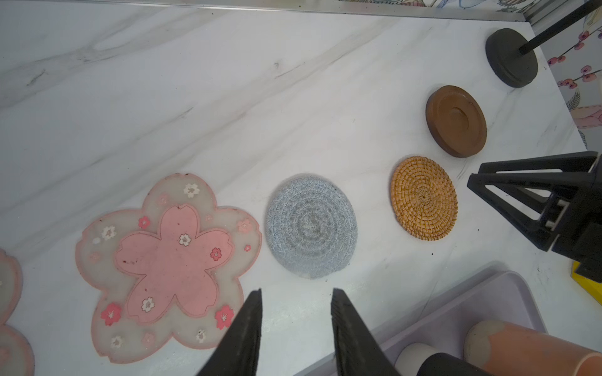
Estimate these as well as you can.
The depth of the pink flower coaster at x=169, y=264 is 0.195 m.
The Euclidean distance from the grey ringed disc at x=310, y=228 to point x=108, y=42 measures 0.282 m.
Looking through the camera, the grey ringed disc at x=310, y=228 is about 0.234 m away.
The estimated depth of point x=383, y=23 from the camera is 0.339 m.
Point x=234, y=294 is at a depth of 0.205 m.
